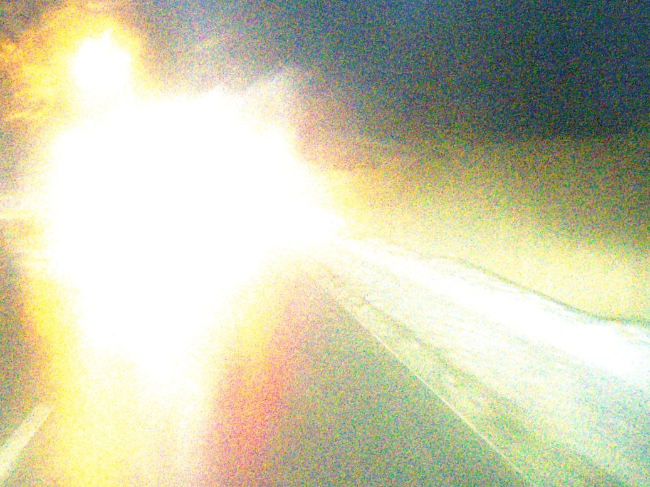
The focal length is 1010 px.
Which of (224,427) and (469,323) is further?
(469,323)

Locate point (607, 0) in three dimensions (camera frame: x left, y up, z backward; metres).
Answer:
(-17.21, 14.17, -62.79)

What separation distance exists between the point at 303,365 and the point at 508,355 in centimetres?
182

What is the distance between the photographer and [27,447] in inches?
242

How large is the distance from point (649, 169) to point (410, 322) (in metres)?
3.06

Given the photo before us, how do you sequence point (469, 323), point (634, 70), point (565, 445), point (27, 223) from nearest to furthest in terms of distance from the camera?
point (565, 445) → point (469, 323) → point (27, 223) → point (634, 70)

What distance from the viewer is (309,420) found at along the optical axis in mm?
7096

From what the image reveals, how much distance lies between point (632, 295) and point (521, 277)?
156 inches

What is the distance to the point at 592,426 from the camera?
649 cm

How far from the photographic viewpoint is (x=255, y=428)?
6.86 m

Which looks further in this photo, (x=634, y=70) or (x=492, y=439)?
(x=634, y=70)

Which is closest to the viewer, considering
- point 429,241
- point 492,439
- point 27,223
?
point 492,439

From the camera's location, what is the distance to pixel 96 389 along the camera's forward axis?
789 centimetres

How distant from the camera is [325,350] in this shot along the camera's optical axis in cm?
1034

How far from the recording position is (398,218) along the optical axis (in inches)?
1022

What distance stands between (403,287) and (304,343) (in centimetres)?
579

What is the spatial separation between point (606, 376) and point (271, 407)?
2996 millimetres

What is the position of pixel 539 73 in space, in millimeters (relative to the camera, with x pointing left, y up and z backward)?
(-13442, 10195, -64332)

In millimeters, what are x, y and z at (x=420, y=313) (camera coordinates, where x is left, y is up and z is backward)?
(-1147, -809, -12376)

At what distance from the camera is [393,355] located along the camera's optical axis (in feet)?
32.7

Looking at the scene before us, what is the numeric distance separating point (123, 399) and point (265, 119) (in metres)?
62.6

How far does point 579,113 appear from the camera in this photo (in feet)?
211

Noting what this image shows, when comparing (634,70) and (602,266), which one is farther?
(634,70)
